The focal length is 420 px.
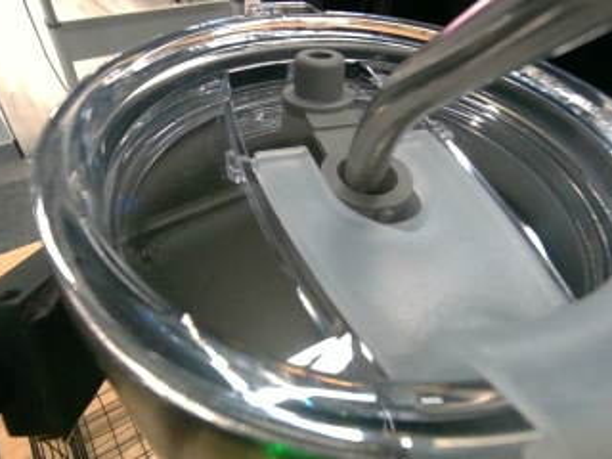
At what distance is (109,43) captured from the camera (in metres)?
1.638

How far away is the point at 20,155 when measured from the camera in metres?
1.526

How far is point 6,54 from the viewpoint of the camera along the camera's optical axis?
7.150 feet

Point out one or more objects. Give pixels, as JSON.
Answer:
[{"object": "clear lid", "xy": [368, 238]}]

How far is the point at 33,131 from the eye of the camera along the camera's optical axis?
1.673 metres

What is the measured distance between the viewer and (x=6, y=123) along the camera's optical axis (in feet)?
5.165

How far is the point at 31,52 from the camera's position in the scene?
214.4cm

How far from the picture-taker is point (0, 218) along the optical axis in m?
1.302

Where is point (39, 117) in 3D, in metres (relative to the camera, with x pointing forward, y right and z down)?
(1.749, -1.117, -0.469)

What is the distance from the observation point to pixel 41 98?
1877 mm
